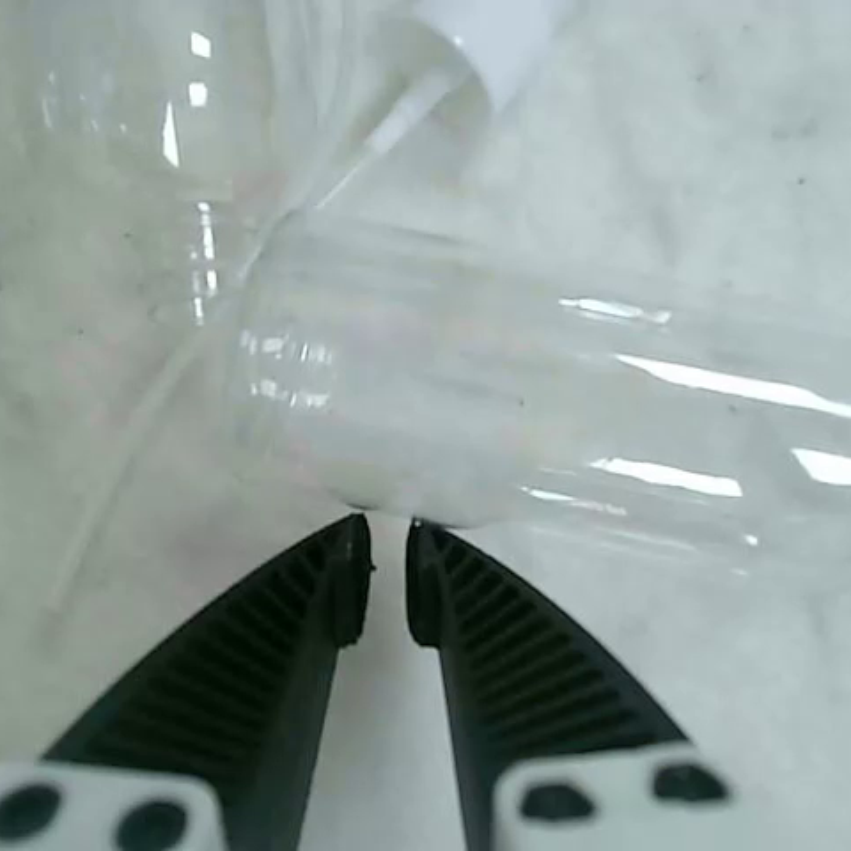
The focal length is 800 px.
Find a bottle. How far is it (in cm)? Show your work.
Pixel: (424, 380)
Opposite edges: (581, 526), (627, 297)
Apparent size = √((627 - 581)² + (526 - 297)²) = 234 px
Actual size ≈ 4.1 cm
Distance = focal length × actual size / apparent size = 800 × 4.1 / 234 = 14.0 cm
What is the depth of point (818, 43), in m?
0.144
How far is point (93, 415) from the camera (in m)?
0.139
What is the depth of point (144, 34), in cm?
14.5
